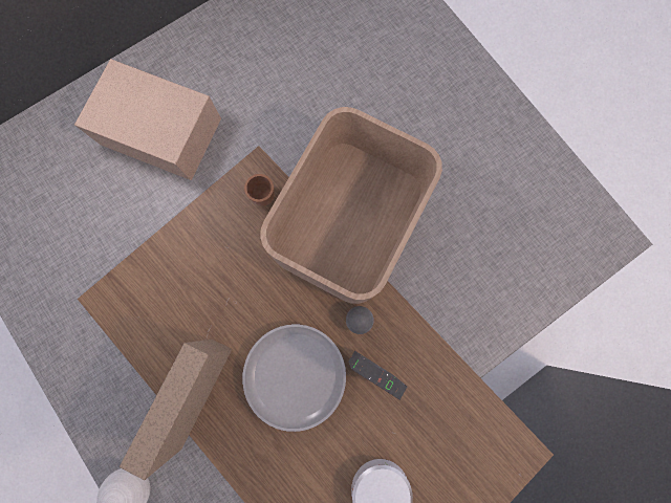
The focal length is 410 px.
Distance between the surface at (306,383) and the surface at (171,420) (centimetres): 20
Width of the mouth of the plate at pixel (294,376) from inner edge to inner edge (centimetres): 15
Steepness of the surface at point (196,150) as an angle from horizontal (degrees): 90
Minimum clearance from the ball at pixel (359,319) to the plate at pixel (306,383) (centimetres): 3
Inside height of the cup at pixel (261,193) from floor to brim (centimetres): 3
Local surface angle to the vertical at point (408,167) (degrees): 1
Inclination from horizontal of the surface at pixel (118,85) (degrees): 0
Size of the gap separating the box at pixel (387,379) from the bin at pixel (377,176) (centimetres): 7
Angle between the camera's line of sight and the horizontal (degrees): 80
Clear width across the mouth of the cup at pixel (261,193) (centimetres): 4
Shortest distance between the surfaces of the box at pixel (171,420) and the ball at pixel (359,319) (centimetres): 18
